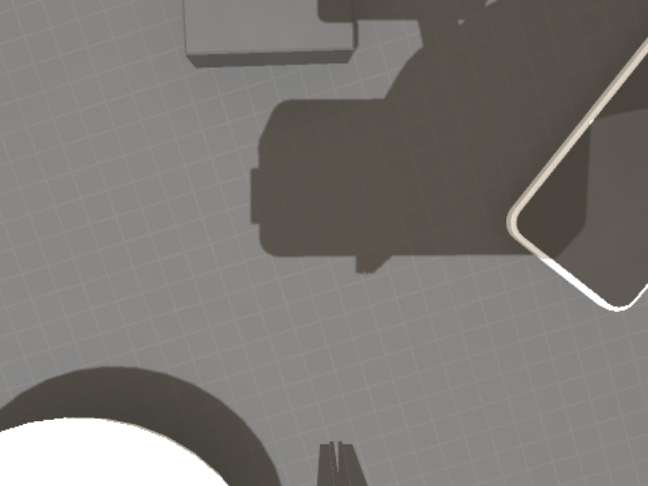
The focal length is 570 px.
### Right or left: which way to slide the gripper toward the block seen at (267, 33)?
Left

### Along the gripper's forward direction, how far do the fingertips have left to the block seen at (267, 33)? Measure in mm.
Roughly 103 mm

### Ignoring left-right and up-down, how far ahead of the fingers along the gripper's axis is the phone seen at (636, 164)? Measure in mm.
Roughly 125 mm

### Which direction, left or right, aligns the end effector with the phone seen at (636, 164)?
Right

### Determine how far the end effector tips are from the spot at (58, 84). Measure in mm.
Roughly 206 mm

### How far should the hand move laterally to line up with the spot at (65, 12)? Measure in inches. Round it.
Left 4 in

